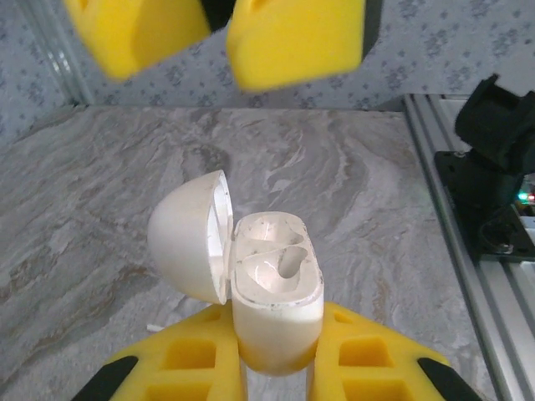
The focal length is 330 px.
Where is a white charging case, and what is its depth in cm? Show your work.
Location: (276, 284)
Edges: (176, 189), (317, 337)
Apparent size = √((317 - 176)² + (337 - 189)²) = 204 px
True size ≈ 4.5 cm
Distance = focal length × true size / apparent size = 330 × 4.5 / 204 = 7.3 cm
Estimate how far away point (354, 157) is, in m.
0.512
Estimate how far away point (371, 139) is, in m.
0.546
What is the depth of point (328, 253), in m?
0.378
